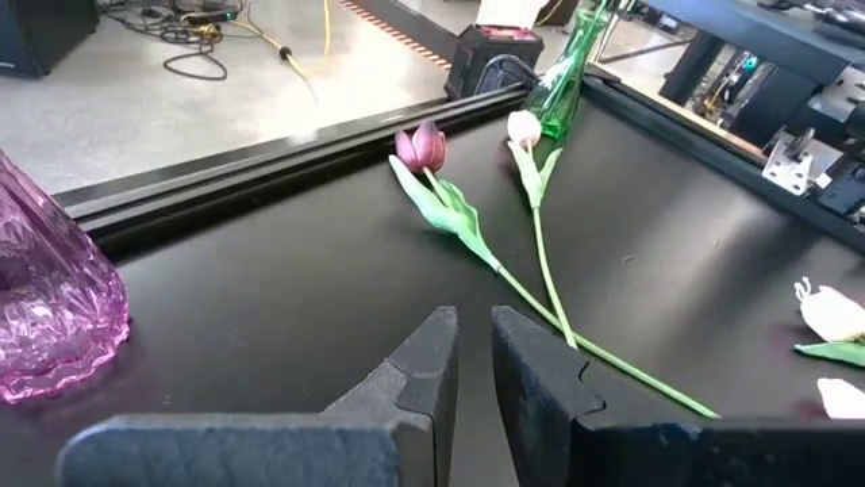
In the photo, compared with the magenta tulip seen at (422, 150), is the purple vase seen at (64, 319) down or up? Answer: down
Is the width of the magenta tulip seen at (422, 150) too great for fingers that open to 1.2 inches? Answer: yes
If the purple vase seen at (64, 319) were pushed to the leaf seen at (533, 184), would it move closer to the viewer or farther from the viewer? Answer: farther
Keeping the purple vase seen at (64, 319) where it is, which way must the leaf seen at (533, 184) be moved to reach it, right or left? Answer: left
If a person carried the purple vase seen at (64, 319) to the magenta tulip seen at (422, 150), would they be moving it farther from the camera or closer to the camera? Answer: farther
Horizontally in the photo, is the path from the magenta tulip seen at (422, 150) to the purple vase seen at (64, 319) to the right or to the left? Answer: left
